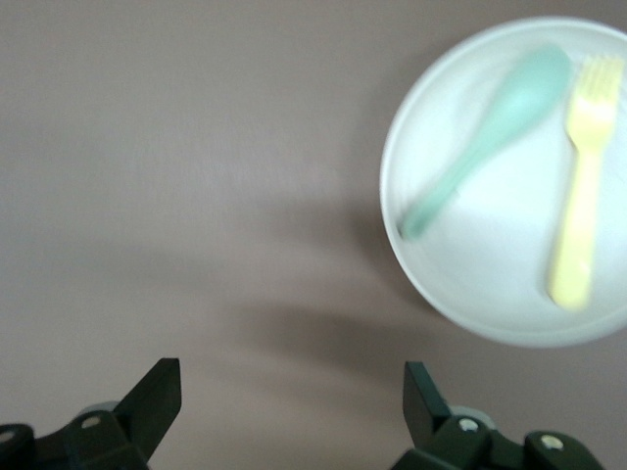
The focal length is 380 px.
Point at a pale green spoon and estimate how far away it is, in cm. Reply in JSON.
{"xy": [532, 88], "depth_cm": 23.7}
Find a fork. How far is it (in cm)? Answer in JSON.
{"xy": [591, 119], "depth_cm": 24.9}
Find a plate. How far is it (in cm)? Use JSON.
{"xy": [477, 264], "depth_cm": 26.6}
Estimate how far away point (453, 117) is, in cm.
25.9
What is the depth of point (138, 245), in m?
0.280
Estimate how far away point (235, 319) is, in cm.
28.0
